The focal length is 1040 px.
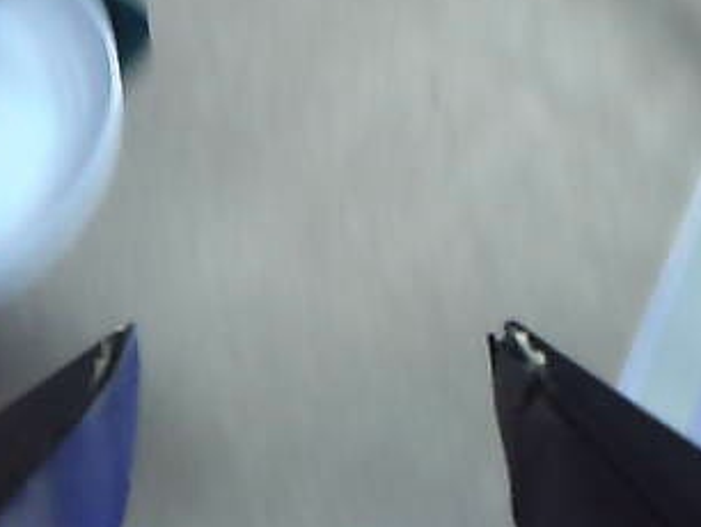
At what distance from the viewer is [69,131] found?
422mm

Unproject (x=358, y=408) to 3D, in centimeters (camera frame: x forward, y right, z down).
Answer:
(40.4, 0.3, 5.5)

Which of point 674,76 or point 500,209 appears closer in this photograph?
point 500,209

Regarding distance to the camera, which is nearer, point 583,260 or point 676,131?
point 583,260

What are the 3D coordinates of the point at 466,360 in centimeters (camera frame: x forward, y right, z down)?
(42.1, 4.6, 3.8)

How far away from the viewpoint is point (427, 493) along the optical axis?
1.296 feet

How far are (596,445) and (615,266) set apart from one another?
0.366 metres

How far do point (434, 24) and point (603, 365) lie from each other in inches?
7.06

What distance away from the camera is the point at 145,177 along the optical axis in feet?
1.401

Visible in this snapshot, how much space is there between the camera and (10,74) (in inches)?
16.97

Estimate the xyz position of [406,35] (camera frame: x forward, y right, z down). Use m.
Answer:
(0.489, 0.027, -0.109)

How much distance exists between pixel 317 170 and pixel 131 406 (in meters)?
0.324

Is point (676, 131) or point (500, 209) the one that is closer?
point (500, 209)

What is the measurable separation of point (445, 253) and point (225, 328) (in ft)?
0.326

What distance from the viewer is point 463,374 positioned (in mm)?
418

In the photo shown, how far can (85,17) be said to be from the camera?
0.429 m

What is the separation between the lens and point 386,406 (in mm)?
406

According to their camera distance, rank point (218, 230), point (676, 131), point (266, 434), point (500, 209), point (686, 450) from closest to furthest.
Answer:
point (686, 450) < point (266, 434) < point (218, 230) < point (500, 209) < point (676, 131)

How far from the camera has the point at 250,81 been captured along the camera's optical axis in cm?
46.0

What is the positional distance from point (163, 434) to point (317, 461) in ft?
0.187

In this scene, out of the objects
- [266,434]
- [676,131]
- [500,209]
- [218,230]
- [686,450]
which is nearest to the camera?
[686,450]

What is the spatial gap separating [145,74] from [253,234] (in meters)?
0.091

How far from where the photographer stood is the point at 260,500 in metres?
0.384
